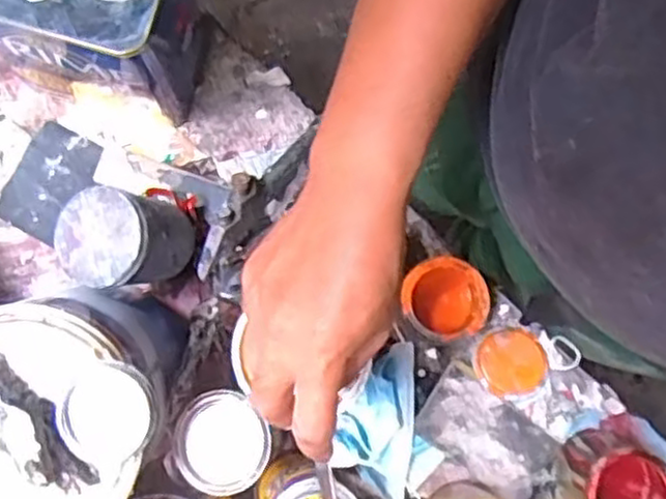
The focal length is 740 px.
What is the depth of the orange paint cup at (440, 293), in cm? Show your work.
Endpoints: (399, 299), (491, 299)
Physical size ≈ 8.1 cm
Size in pixels = 491 − 399 = 92 px
Depth = focal length × physical size ÷ size in pixels = 740 × 8.1 ÷ 92 = 65.2 cm
